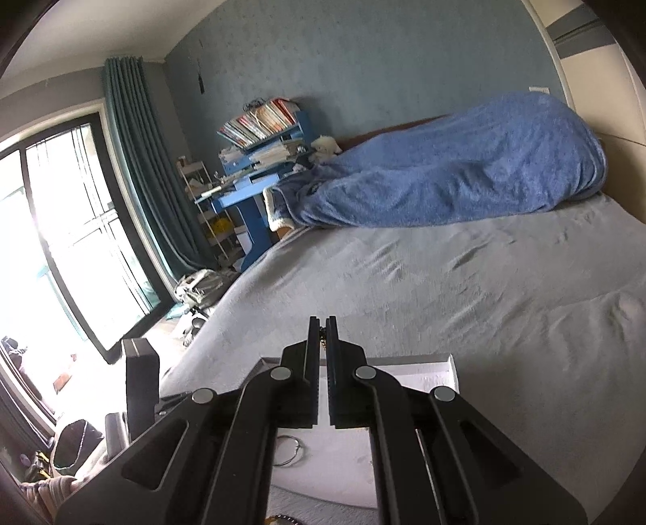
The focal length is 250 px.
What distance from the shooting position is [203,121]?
1779mm

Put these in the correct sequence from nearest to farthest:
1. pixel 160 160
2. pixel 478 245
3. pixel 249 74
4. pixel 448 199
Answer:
pixel 478 245, pixel 448 199, pixel 249 74, pixel 160 160

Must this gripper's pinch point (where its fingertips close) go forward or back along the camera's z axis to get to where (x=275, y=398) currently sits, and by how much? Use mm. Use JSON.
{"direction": "back", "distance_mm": 61}

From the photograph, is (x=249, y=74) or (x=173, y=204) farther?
(x=173, y=204)

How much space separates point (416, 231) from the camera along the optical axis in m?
0.73

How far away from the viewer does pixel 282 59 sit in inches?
52.39

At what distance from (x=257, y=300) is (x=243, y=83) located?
1817mm

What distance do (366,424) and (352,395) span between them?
1.1cm

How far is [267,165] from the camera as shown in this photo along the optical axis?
1205 mm

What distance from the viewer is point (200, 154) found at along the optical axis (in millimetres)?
1957

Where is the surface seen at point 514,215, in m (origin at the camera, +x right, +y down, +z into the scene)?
(0.595, -0.150, 0.578)

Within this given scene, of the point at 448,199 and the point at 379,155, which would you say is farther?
the point at 379,155

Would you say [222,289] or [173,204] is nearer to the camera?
[222,289]

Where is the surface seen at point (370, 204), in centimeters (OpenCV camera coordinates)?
(18.3, -22.1, 87.5)

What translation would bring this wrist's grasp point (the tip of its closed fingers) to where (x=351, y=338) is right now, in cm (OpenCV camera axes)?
(5.2, 8.9, 28.1)

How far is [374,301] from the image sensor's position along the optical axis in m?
0.48

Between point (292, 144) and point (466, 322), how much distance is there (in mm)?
1189

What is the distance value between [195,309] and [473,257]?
151.9cm

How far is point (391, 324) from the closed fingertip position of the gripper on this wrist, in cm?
30.5

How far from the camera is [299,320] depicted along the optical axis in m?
0.51

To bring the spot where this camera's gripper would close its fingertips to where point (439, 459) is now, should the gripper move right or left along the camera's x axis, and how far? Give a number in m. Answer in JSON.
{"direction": "right", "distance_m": 0.033}

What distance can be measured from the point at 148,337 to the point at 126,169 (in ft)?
4.32

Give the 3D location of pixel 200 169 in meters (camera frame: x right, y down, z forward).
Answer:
(-1.087, -0.871, 1.965)

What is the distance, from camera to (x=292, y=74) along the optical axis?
4.521 feet

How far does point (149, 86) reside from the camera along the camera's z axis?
1.44m

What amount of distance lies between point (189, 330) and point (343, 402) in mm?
1388

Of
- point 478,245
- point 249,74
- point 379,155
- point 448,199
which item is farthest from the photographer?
point 249,74
